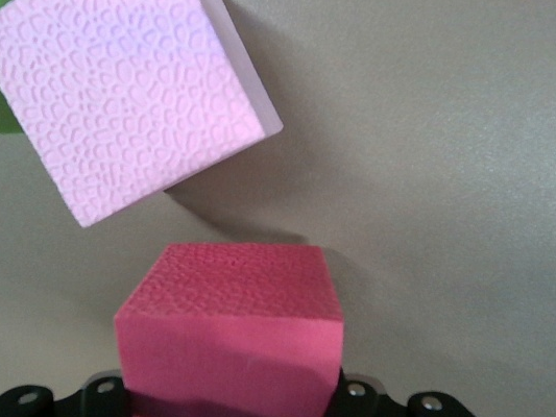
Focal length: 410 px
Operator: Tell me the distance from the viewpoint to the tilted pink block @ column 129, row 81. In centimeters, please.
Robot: I'd say 10.3 cm.
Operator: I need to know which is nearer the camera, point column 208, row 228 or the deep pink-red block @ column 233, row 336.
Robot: That's the deep pink-red block @ column 233, row 336.
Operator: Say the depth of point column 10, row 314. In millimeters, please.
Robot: I'd say 198 mm.
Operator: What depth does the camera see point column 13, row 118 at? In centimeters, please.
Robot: Maybe 14.6 cm.
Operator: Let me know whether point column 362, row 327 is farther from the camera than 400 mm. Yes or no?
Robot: no
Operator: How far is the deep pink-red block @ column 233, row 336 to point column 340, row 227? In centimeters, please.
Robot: Roughly 8.0 cm in a straight line.
